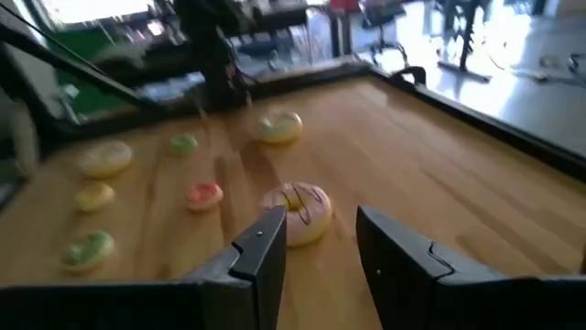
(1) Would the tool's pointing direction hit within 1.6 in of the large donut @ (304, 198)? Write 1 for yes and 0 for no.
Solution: 0
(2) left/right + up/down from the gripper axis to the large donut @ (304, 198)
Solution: left: 0.2 in, down: 3.5 in
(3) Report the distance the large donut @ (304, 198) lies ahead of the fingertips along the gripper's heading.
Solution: 7.5 in
